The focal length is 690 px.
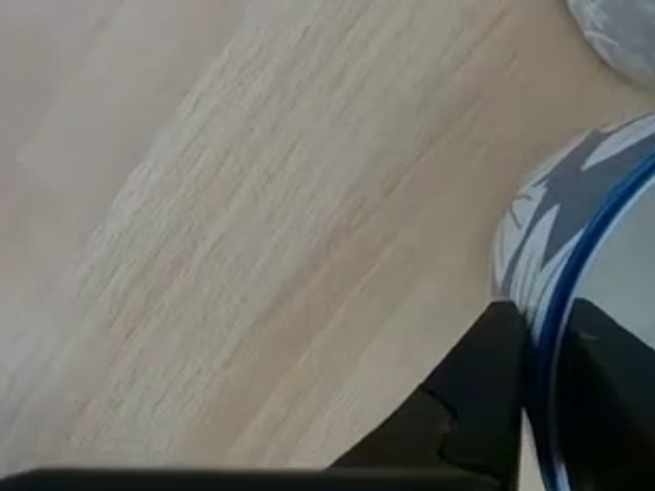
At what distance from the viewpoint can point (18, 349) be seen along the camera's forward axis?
0.651 feet

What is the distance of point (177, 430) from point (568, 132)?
0.145m

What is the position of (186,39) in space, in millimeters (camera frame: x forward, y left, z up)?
(337, 65, 98)

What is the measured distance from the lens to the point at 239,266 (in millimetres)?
203

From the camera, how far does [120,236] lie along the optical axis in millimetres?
199

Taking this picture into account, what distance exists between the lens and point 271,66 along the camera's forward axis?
0.200 metres

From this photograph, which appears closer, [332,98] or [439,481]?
[439,481]

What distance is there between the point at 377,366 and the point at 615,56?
11.7cm

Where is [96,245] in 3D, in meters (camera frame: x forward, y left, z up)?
(0.199, 0.060, 0.000)

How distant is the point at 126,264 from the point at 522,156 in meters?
0.119

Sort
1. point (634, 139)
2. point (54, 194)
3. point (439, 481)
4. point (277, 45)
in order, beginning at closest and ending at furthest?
point (439, 481) < point (634, 139) < point (277, 45) < point (54, 194)

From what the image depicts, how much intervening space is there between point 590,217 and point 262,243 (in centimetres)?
12.4

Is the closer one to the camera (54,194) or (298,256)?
(298,256)

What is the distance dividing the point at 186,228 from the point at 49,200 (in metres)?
0.161

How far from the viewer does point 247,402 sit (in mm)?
205

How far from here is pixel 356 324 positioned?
207 millimetres

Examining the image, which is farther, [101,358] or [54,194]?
[54,194]

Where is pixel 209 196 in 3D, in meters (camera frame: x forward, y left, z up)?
(0.201, 0.032, 0.014)

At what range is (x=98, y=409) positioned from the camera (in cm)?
20.1

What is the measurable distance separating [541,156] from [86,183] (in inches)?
8.57

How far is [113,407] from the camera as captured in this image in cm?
20.1

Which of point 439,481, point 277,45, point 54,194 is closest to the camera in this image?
point 439,481

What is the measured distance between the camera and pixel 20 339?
19.8cm
